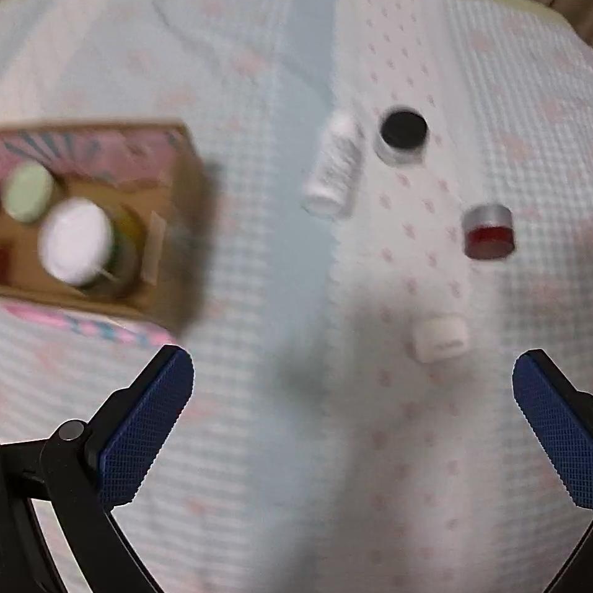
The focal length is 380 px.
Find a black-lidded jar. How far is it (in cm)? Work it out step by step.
Position in the image: (401, 141)
Opposite edges: (395, 167), (407, 108)
Apparent span = √((407 - 395)² + (167 - 108)²) = 60 px
Actual span ≈ 6.9 cm
Depth = focal length · actual span / apparent span = 380 · 6.9 / 60 = 43.7 cm
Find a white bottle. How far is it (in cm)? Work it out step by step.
Position in the image: (328, 188)
Opposite edges: (315, 159), (360, 170)
Apparent span = √((360 - 315)² + (170 - 159)²) = 46 px
Actual span ≈ 4.8 cm
Depth = focal length · actual span / apparent span = 380 · 4.8 / 46 = 39.7 cm
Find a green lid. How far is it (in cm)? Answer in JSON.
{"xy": [29, 202], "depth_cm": 31.0}
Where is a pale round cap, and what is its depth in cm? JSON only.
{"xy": [77, 233], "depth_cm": 25.5}
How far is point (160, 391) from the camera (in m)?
0.088
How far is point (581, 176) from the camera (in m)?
0.465
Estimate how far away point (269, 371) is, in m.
0.328
